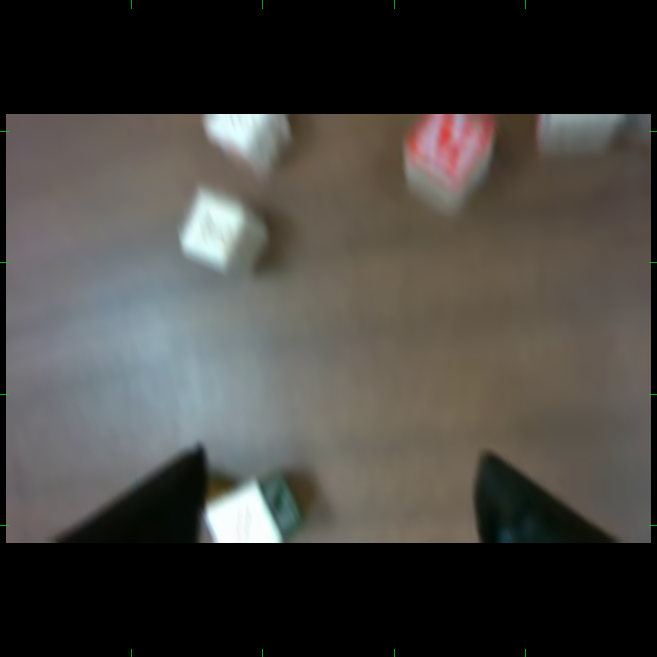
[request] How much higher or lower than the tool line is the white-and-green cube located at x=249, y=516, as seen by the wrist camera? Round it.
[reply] 0.09 metres down in the tool frame.
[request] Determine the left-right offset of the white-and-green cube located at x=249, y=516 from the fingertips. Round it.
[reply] 0.04 metres to the left, more or less.
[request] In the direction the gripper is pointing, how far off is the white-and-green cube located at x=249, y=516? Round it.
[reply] Roughly 0.07 metres ahead of the tips.
